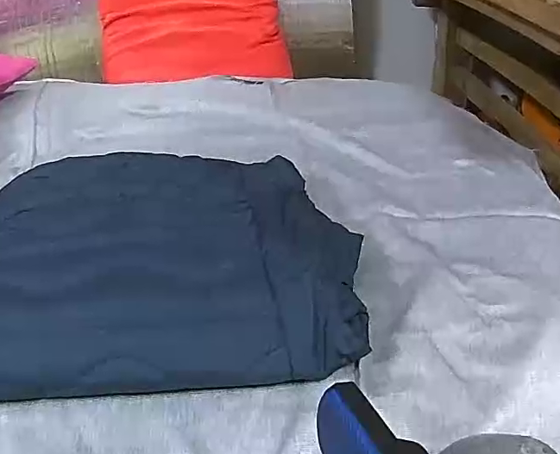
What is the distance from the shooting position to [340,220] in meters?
0.607

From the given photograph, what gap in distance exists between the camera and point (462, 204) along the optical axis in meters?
0.636

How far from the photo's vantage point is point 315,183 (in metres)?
0.675

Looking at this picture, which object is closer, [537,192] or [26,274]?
[26,274]

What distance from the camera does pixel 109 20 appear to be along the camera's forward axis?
1087 mm

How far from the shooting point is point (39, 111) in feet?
2.772

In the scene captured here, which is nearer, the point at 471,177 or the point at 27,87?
the point at 471,177

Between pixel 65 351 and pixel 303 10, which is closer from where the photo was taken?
pixel 65 351

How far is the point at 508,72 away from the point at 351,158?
0.552 metres

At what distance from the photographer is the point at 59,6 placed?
1144 millimetres

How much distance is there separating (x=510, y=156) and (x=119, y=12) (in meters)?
0.859

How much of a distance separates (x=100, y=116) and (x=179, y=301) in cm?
57.0

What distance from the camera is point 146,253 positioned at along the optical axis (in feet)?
1.536

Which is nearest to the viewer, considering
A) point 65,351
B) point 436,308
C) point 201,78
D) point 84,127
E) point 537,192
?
point 65,351

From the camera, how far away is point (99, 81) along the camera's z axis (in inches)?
49.57

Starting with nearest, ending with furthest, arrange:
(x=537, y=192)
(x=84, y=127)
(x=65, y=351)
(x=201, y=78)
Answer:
(x=65, y=351) → (x=537, y=192) → (x=84, y=127) → (x=201, y=78)

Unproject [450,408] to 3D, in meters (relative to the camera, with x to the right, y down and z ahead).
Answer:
(0.143, 0.139, 0.392)

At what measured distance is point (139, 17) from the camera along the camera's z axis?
1.073 m

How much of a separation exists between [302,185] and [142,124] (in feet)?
1.285

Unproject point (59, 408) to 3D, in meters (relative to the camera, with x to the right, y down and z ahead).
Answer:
(-0.178, 0.155, 0.400)

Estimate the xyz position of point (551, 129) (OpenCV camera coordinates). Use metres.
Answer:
(0.615, -0.207, 1.056)

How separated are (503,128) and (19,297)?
104.8cm

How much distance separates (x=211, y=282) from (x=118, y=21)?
2.830ft
